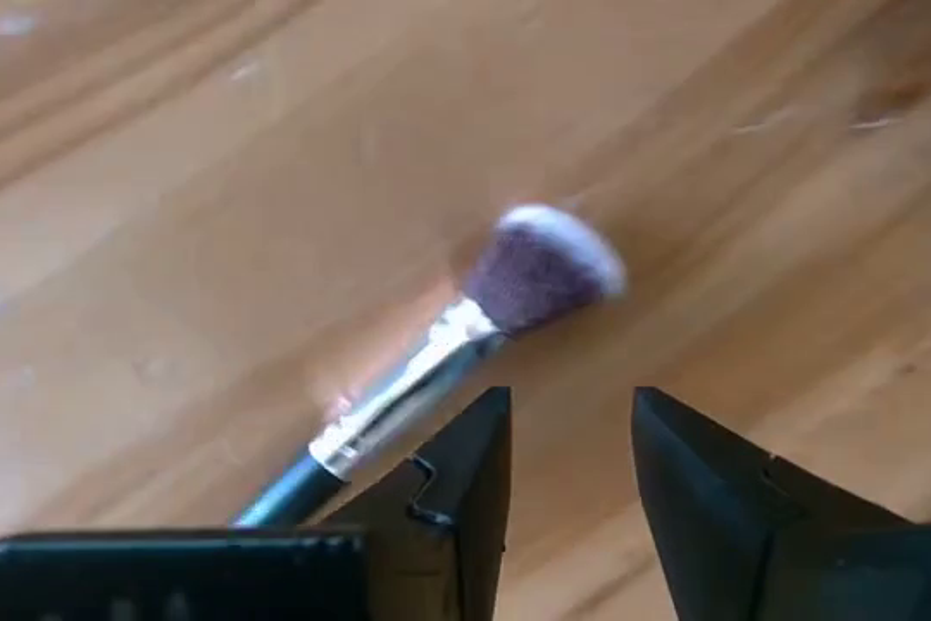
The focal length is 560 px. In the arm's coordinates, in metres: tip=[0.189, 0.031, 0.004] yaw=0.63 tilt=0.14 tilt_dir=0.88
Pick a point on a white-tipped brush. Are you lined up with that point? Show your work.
White-tipped brush: pixel (549, 268)
Spot straight below the gripper: (556, 356)
Error right in the image ~ -0.004 m
Error up in the image ~ 0.024 m
Image right, in the arm's axes = (cos(yaw), sin(yaw)) = (cos(0.63), sin(0.63)) = (0.808, 0.589)
Image up, in the arm's axes = (-sin(yaw), cos(yaw)) = (-0.589, 0.808)
Move = error right * image right + error up * image up = -0.004 * (0.808, 0.589) + 0.024 * (-0.589, 0.808) = (-0.017, 0.017) m
New position = tip + move = (0.189, 0.031) + (-0.017, 0.017) = (0.172, 0.048) m
Length of the move = sqrt((-0.017)**2 + 0.017**2) = 0.024 m
Lined up (within 0.02 m)? 0.024 >= 0.02, so no
